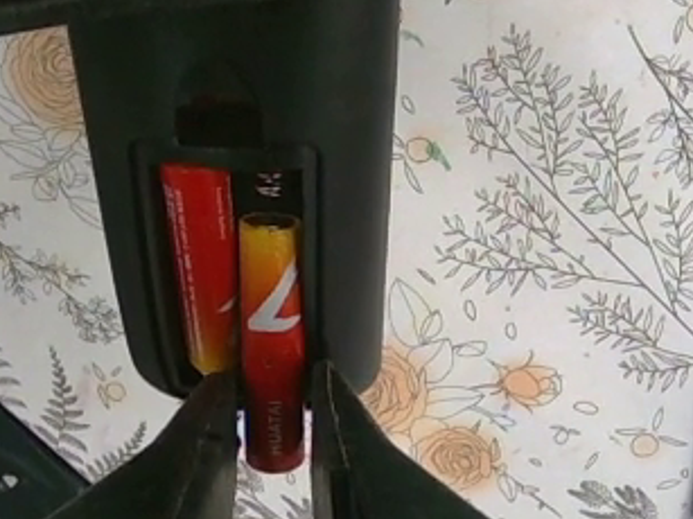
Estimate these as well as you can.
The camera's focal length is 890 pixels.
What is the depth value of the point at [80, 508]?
8.6cm
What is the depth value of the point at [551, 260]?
28.8cm
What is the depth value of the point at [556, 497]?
32.2cm
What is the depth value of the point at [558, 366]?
30.2cm
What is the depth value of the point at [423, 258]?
29.0cm
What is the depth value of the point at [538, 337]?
29.8cm
